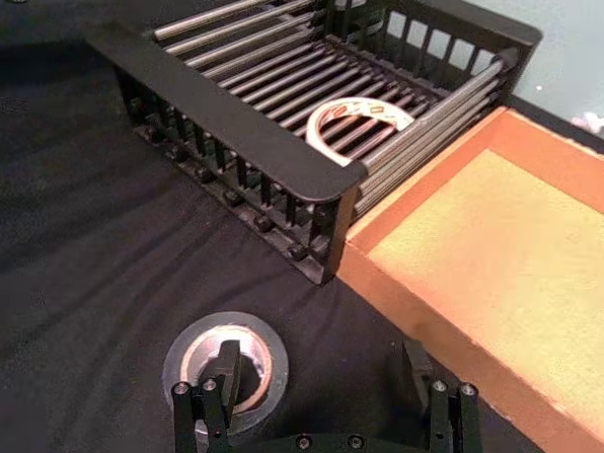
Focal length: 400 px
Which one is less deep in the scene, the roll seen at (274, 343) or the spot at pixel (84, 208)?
roll seen at (274, 343)
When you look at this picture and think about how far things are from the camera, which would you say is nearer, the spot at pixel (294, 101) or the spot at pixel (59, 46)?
spot at pixel (294, 101)
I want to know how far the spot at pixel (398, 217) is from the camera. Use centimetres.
27.5
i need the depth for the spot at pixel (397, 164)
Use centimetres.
24.5
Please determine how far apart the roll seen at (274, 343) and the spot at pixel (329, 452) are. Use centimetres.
9.0
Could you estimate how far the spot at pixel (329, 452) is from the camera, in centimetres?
11.3
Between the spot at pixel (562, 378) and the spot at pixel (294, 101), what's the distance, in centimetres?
28.2
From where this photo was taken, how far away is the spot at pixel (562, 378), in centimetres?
21.8
